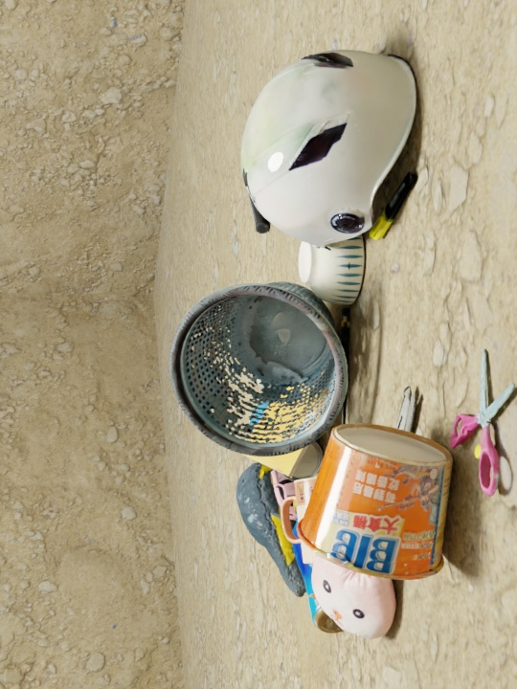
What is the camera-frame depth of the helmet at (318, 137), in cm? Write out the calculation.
Edges: (328, 51), (328, 245)
Actual size across the view ≈ 23.0 cm
Size in the image = 245 - 51 = 194 px
Focal length ≈ 880 px
Depth = focal length · actual size / size in the image = 880 · 23.0 / 194 = 104.3 cm
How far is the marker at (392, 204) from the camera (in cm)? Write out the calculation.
Edges: (415, 172), (373, 240)
Actual size across the view ≈ 9.1 cm
Size in the image = √((415 - 373)² + (240 - 172)²) = 80 px
Depth = focal length · actual size / size in the image = 880 · 9.1 / 80 = 100.1 cm
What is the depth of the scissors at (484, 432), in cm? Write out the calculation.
Edges: (484, 350), (492, 495)
Actual size across the view ≈ 13.1 cm
Size in the image = √((492 - 484)² + (495 - 350)²) = 145 px
Depth = focal length · actual size / size in the image = 880 · 13.1 / 145 = 79.5 cm
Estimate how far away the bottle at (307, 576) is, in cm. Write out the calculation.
Edges: (292, 503), (332, 633)
Actual size across the view ≈ 18.8 cm
Size in the image = √((332 - 292)² + (633 - 503)²) = 136 px
Depth = focal length · actual size / size in the image = 880 · 18.8 / 136 = 121.6 cm
